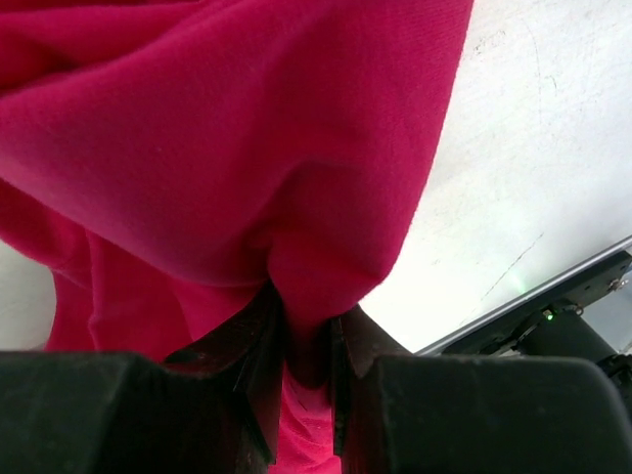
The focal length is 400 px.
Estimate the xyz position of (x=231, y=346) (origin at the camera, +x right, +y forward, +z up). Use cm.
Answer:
(-1.7, 8.4, -2.3)

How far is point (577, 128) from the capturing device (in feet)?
0.676

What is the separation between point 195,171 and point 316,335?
2.14 inches

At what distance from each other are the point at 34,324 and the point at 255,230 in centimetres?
10.8

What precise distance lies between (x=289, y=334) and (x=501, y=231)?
0.601ft

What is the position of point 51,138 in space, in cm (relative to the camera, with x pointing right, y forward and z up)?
(-5.7, 8.7, 2.1)

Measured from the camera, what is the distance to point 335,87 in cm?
9.9

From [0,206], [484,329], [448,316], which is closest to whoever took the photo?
[0,206]

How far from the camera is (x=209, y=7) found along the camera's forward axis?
9.9 cm

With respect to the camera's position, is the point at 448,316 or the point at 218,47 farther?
the point at 448,316

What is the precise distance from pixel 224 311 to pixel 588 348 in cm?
31.8

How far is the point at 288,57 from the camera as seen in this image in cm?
9.6

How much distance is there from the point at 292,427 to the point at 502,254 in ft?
0.631

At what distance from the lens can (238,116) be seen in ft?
0.323

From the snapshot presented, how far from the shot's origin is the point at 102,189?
3.72 inches

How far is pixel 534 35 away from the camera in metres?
0.155

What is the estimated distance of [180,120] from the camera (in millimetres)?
92

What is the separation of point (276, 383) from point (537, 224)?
227mm

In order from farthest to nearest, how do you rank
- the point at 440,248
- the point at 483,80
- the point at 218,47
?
the point at 440,248 → the point at 483,80 → the point at 218,47

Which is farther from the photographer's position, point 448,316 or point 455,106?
point 448,316

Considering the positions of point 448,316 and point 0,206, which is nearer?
point 0,206

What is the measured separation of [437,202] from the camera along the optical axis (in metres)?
0.203

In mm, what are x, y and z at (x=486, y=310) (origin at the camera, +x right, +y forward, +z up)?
(139, 325, -60)
